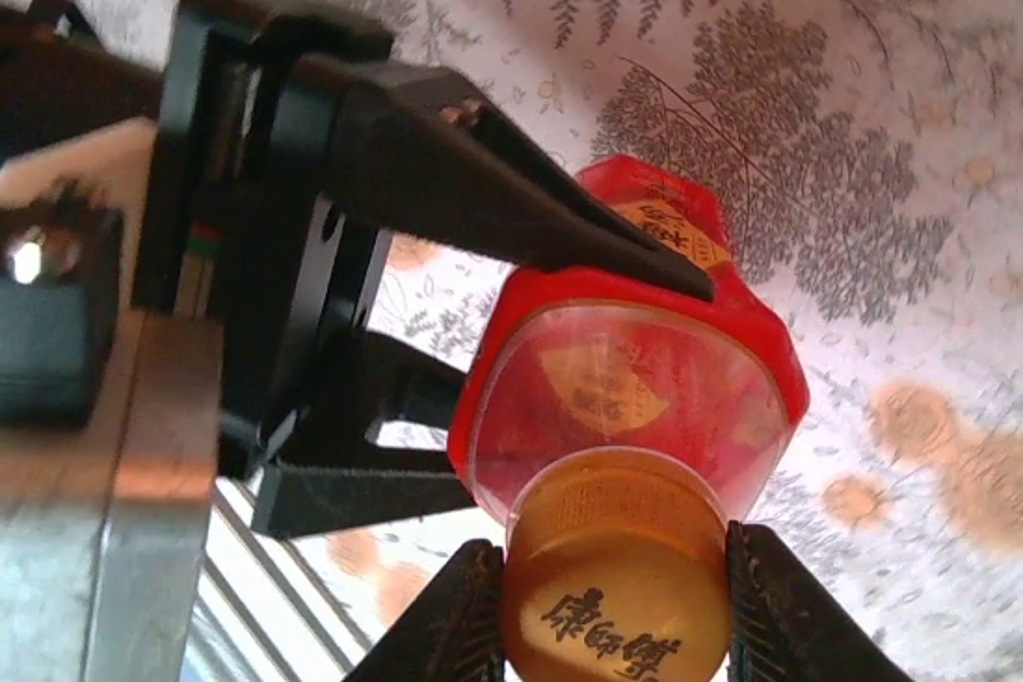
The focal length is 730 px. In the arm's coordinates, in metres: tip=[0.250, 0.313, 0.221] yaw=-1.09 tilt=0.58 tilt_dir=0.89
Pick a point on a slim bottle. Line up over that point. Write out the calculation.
Slim bottle: at (629, 411)
Spot straight below the gripper: (613, 568)
Offset right in the picture: about -0.004 m
Offset up in the picture: about 0.019 m
Picture right, in the arm's axes = (cos(yaw), sin(yaw)) = (cos(-1.09), sin(-1.09)) = (0.462, -0.887)
Picture up, in the arm's axes = (-sin(yaw), cos(yaw)) = (0.887, 0.462)
Move = offset right * picture right + offset up * picture up = -0.004 * (0.462, -0.887) + 0.019 * (0.887, 0.462) = (0.015, 0.012) m
New position = tip + move = (0.250, 0.313) + (0.015, 0.012) = (0.265, 0.325) m
Distance to move = sqrt(0.015^2 + 0.012^2) = 0.019 m
Already lined up (within 0.02 m)? 0.019 < 0.02, so yes
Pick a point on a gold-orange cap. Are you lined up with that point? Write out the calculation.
Gold-orange cap: at (614, 599)
Spot straight below the gripper: (613, 568)
Offset right in the picture: about 0.004 m
Offset up in the picture: about 0.000 m
Picture right, in the arm's axes = (cos(yaw), sin(yaw)) = (cos(-1.09), sin(-1.09)) = (0.462, -0.887)
Picture up, in the arm's axes = (-sin(yaw), cos(yaw)) = (0.887, 0.462)
Move = offset right * picture right + offset up * picture up = 0.004 * (0.462, -0.887) + 0.000 * (0.887, 0.462) = (0.002, -0.004) m
New position = tip + move = (0.250, 0.313) + (0.002, -0.004) = (0.252, 0.309) m
Distance to move = sqrt(0.002^2 + (-0.004)^2) = 0.004 m
Lined up (within 0.02 m)? 0.004 < 0.02, so yes
